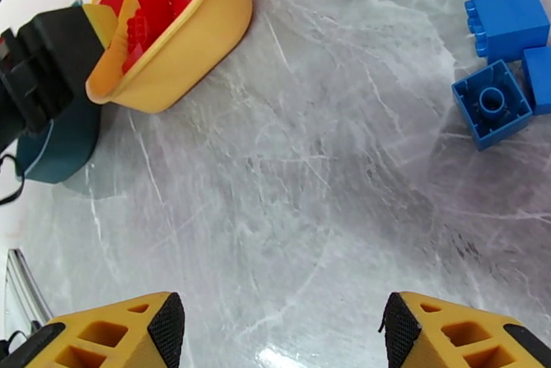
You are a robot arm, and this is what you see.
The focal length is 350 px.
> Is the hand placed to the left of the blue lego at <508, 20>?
Yes.
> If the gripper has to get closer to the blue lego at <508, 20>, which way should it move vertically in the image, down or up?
Up.
